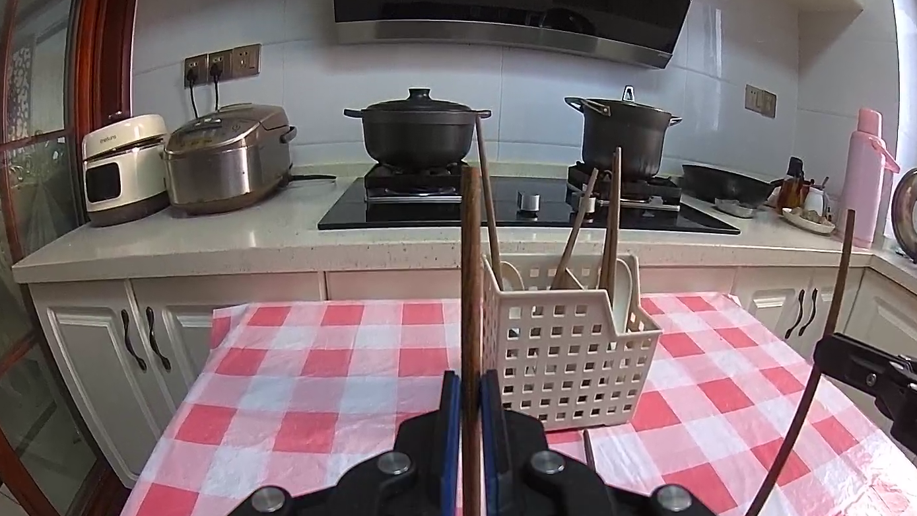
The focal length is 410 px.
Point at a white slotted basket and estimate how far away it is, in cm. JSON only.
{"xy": [562, 363], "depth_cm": 32.1}
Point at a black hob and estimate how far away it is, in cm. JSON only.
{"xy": [349, 211], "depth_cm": 67.6}
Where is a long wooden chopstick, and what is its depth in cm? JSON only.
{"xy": [471, 184], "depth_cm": 11.4}
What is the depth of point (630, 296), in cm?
37.0
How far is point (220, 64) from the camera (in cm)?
87.8
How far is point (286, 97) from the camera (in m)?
0.962
